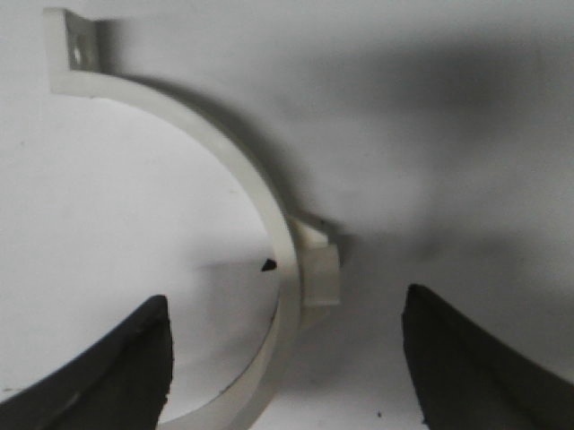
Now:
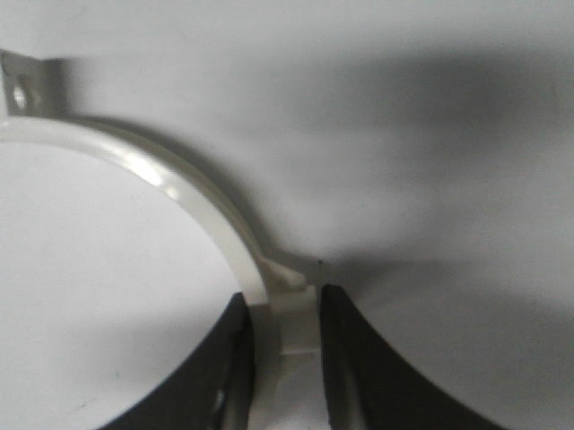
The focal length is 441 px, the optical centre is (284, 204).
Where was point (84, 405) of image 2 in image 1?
hidden
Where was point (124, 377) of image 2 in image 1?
hidden
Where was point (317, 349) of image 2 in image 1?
on the gripper
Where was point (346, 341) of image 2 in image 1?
on the gripper
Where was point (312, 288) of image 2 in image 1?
moved
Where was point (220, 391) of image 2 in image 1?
on the gripper
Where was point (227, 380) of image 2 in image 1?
on the gripper
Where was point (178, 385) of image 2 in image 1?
on the gripper
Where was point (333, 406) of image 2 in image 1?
on the gripper
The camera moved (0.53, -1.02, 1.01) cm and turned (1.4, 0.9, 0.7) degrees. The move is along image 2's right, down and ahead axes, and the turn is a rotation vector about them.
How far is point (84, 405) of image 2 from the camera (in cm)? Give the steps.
Same point in image 1: hidden, so can't triangulate
Estimated depth ≈ 13.7 cm
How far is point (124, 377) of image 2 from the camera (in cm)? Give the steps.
Same point in image 1: hidden, so can't triangulate
Estimated depth ≈ 13.6 cm
